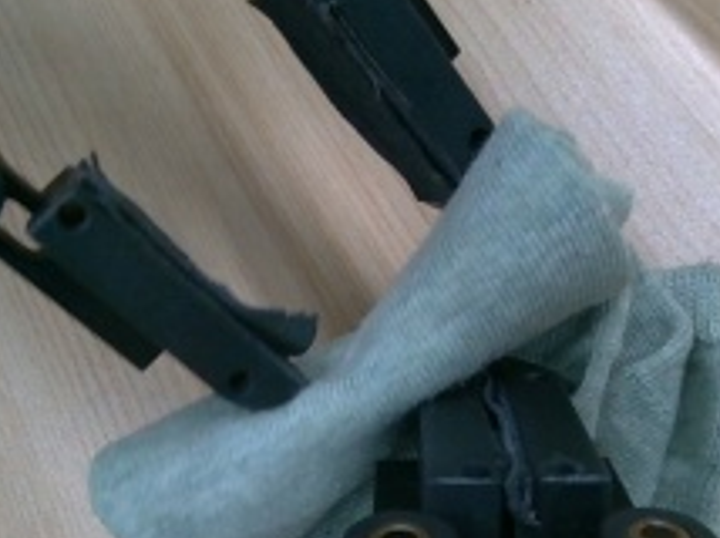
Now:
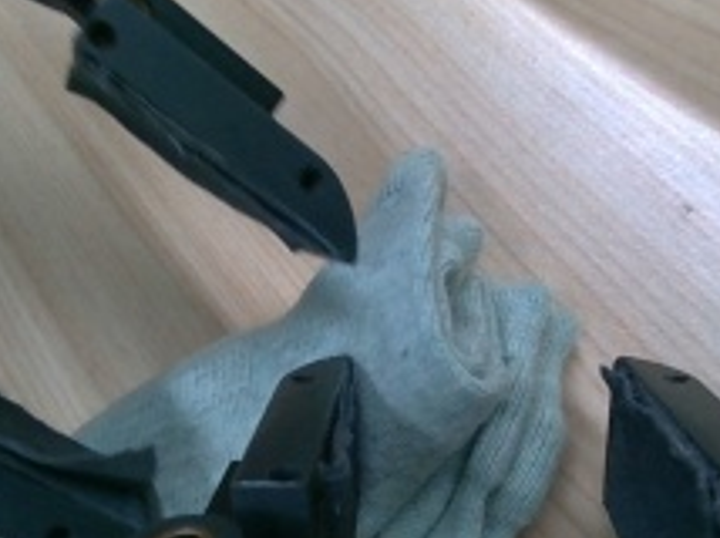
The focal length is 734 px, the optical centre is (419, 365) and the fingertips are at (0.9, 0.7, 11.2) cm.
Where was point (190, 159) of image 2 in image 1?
[378, 102]
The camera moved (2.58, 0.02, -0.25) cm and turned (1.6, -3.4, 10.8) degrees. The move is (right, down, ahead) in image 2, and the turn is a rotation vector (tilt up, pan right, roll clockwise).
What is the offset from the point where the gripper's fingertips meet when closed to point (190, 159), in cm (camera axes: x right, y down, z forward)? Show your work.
In image 1: (378, 102)
Lens distortion: small
With the camera's turn undone = (378, 102) rotated by (-1.6, 3.4, -10.8) degrees = (376, 134)
Parallax in x = 376 − 190 = 186 px
Pixels from centre = 376 − 419 = -43 px
Depth = (focal length × move right − pixels from centre × move ahead) ÷ parallax = (734 × 2.58 − (-43) × (-0.25)) ÷ 186 = (1893.72 − 10.75) ÷ 186 = 1882.97 ÷ 186 = 10.1 cm
Right of the camera = (x − centre x) × depth ÷ focal length = (190 − 419) × 10.1 ÷ 734 = -3.2 cm
Down from the camera = (y − centre y) × depth ÷ focal length = (159 − 365) × 10.1 ÷ 734 = -2.8 cm
Offset = (right, down, depth) − fingertips = (-3.2, -2.8, 10.1) − (0.9, 0.7, 11.2) = (-4.1, -3.5, -1.1) cm
Between the fingers? no
